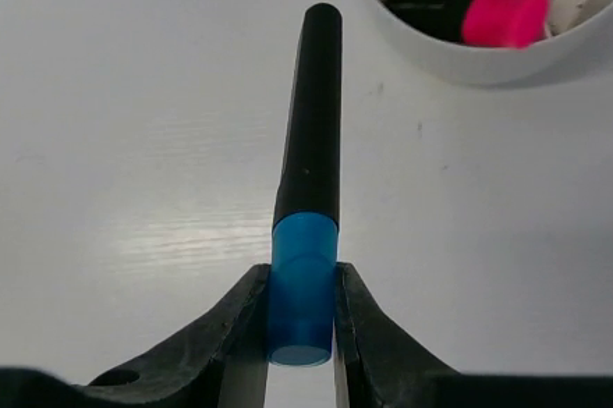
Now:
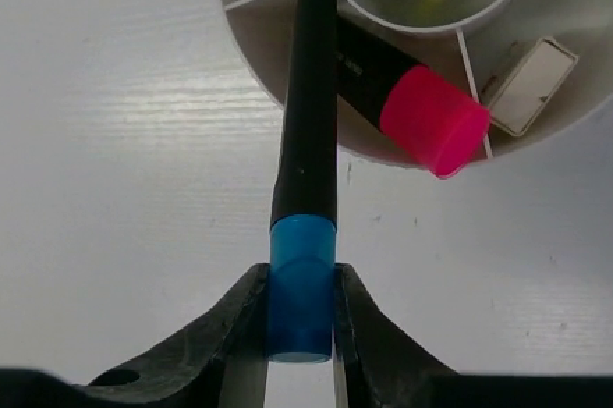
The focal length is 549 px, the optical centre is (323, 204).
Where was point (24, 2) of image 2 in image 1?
[142, 21]
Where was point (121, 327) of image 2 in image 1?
[198, 301]
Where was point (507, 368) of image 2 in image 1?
[563, 300]
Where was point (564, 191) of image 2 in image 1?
[592, 134]
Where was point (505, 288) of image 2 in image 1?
[552, 224]
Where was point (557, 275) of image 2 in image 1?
[596, 207]
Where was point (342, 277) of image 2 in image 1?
on the gripper
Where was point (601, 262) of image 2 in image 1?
out of view
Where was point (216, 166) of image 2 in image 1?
hidden
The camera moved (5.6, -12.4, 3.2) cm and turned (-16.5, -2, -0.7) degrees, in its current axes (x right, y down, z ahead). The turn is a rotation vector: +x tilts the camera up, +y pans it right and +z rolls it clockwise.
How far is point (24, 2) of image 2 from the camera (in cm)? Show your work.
In image 1: (142, 21)
Lens distortion: small
With the camera's turn undone = (142, 21) rotated by (16.5, 2, 0.7) degrees = (140, -178)
Disparity in y = -178 - 2 = -180 px
Pixels from centre = -178 - 204 = -382 px
Depth = (focal length * move down - pixels from centre * move ahead) / disparity = (549 * (-12.4) - (-382) * 3.2) / (-180) = (-6807.6 - (-1222.4)) / (-180) = -5585.2 / (-180) = 31.0 cm
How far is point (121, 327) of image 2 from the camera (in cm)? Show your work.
In image 1: (198, 301)
Lens distortion: small
With the camera's turn undone = (198, 301) rotated by (16.5, 2, 0.7) degrees = (219, 140)
Disparity in y = 140 - 327 = -187 px
Pixels from centre = 140 - 204 = -64 px
Depth = (focal length * move down - pixels from centre * move ahead) / disparity = (549 * (-12.4) - (-64) * 3.2) / (-187) = (-6807.6 - (-204.8)) / (-187) = -6602.8 / (-187) = 35.3 cm
